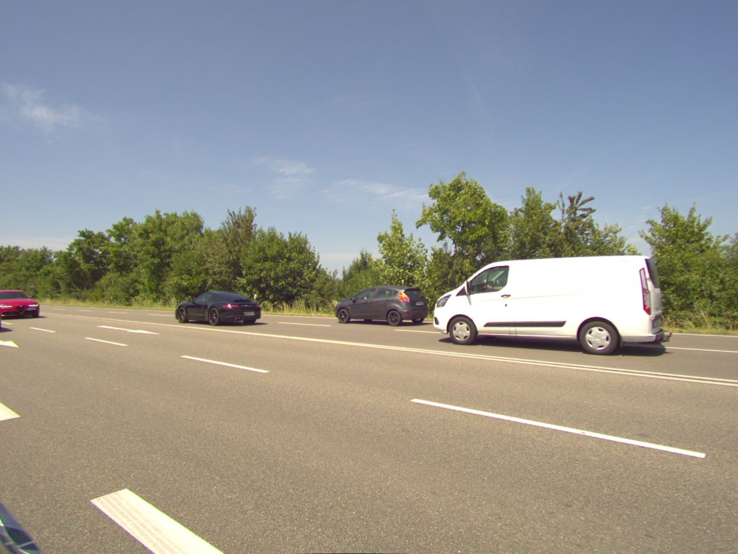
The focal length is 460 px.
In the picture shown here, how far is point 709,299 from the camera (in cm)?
834

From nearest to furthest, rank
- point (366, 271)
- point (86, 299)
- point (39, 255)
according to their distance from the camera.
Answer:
point (366, 271) → point (86, 299) → point (39, 255)

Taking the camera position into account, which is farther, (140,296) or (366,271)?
(140,296)

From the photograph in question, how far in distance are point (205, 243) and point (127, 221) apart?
16526 mm

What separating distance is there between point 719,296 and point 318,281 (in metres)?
25.5

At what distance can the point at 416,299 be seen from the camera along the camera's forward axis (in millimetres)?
16039

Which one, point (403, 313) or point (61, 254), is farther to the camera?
point (61, 254)

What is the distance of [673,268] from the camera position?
866cm

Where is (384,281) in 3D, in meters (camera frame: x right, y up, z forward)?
(0.83, -0.24, 25.09)

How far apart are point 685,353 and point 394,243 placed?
720 inches

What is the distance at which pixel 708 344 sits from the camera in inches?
326

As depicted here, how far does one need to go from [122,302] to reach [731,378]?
167 feet

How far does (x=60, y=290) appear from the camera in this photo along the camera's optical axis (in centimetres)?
6315

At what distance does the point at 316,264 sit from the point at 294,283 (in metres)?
2.98

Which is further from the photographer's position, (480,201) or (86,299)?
(86,299)

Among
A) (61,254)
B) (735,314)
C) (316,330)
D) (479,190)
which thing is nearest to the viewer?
(735,314)

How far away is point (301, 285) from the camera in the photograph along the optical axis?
1263 inches

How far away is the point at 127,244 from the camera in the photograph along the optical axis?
1981 inches

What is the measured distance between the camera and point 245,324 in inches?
627

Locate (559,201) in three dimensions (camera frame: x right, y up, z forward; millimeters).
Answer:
(8898, 3424, 21830)

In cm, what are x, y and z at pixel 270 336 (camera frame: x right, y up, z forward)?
(-303, -177, 1405)

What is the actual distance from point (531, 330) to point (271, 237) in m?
25.7

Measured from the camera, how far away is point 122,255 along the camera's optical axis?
48.1m
